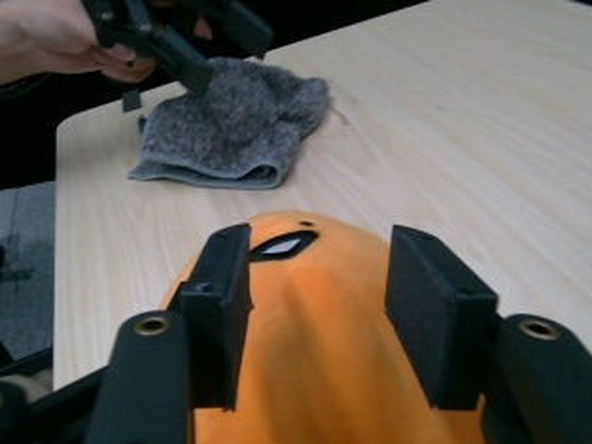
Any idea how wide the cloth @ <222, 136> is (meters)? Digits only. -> 0.133
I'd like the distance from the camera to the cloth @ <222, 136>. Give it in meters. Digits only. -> 0.333
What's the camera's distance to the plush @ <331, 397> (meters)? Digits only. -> 0.109
